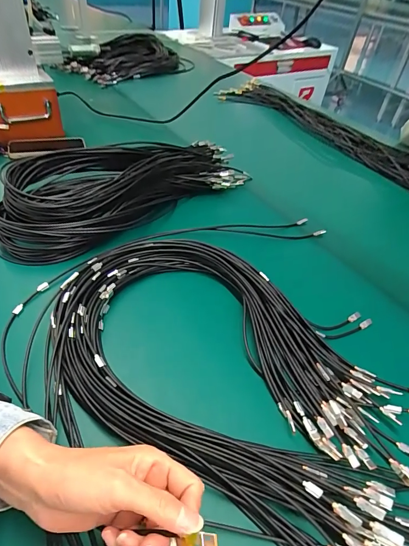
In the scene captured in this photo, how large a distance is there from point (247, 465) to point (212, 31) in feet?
9.11

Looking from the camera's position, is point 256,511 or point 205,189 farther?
point 205,189

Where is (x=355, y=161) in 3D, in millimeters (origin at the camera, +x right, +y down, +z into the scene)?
(386, -274, 953)

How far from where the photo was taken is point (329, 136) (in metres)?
1.03

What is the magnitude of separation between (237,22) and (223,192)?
2020 mm

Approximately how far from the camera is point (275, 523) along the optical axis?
0.27m

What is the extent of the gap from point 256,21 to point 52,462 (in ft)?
8.65

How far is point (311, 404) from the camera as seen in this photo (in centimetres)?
35.6

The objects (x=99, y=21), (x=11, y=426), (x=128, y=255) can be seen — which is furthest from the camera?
(x=99, y=21)

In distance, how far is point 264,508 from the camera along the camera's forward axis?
27.1 centimetres

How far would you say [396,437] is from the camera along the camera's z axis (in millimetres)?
344

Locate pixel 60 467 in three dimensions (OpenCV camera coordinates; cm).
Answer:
(-9.3, 12.6, 19.5)

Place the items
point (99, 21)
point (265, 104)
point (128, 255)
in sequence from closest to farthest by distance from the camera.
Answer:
point (128, 255) → point (265, 104) → point (99, 21)

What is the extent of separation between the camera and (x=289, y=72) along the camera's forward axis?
2.03 meters

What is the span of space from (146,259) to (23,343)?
0.691 ft

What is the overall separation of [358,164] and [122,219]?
0.68 m

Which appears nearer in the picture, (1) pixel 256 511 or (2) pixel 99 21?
(1) pixel 256 511

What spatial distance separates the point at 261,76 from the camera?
195.1 cm

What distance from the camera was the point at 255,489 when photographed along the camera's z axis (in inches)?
10.97

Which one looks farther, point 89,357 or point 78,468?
point 89,357

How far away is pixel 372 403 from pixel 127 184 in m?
0.50

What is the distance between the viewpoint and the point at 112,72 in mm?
1337

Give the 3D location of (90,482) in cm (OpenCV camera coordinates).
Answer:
(-7.0, 12.9, 18.5)
